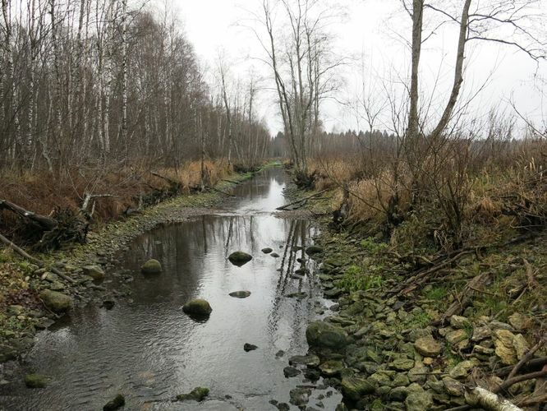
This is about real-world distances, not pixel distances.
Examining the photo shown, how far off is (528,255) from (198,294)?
5295 millimetres

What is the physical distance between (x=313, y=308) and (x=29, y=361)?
4.05 m

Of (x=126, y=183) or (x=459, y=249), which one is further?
(x=126, y=183)

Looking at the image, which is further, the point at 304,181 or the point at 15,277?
the point at 304,181

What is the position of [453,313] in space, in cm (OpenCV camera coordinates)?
(225, 135, 461)

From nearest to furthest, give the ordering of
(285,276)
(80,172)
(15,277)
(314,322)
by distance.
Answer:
(314,322)
(15,277)
(285,276)
(80,172)

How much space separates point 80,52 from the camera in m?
12.0

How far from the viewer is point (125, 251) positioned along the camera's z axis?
9.55 meters

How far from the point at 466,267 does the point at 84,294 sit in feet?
20.6

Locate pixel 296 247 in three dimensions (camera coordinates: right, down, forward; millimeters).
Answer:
(659, 1167, 10391)

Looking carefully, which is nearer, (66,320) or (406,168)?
(66,320)

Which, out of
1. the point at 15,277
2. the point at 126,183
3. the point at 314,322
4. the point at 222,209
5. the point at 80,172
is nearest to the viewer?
the point at 314,322

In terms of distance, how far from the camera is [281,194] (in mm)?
23156

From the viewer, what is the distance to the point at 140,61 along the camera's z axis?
21094 mm

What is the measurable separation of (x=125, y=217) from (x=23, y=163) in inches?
126

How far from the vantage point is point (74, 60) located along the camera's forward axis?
14508 mm

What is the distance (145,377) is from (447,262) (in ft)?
14.4

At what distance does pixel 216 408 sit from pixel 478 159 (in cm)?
757

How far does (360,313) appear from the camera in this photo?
18.8 ft

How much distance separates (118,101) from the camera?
1731cm

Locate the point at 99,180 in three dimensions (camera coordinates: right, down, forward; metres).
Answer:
(-5.05, -0.73, 10.74)

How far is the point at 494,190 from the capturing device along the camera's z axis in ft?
21.5

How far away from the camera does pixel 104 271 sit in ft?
25.7
